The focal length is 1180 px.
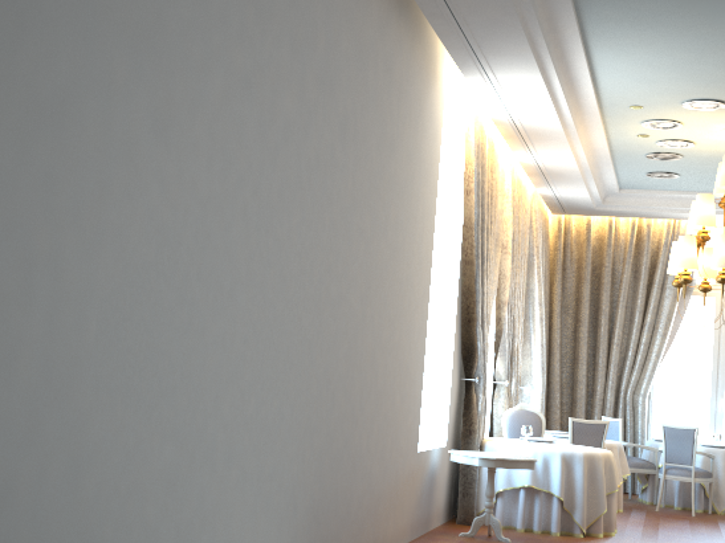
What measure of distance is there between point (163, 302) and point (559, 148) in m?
8.76

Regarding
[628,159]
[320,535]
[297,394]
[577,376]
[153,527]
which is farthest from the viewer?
[577,376]

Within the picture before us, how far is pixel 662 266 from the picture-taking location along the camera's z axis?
17532mm

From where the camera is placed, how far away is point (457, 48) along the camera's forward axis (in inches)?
371

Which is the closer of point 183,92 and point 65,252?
point 65,252

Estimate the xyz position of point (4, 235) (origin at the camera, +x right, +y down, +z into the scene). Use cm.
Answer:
(-116, -12, 377)

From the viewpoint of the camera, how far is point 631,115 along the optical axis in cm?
1238

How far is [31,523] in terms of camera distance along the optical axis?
159 inches

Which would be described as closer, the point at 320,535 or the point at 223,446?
the point at 223,446

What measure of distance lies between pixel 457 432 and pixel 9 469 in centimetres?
872

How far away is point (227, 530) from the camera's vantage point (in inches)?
233

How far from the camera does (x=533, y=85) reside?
34.2 feet

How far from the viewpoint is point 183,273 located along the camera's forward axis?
17.0ft

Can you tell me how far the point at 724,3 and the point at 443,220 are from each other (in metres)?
4.01

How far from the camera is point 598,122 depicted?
12577mm

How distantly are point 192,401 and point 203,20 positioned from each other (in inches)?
68.3

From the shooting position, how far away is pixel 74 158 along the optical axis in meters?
4.18

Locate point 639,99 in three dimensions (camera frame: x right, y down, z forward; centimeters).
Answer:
(273, -170, 1168)

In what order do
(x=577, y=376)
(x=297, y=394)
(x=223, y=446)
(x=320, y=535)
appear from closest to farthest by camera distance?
(x=223, y=446)
(x=297, y=394)
(x=320, y=535)
(x=577, y=376)

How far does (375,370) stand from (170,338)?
3763 mm

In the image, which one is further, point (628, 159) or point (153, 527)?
point (628, 159)

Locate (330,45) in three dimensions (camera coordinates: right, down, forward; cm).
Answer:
(-19, -138, 714)

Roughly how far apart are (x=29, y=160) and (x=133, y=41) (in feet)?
2.93
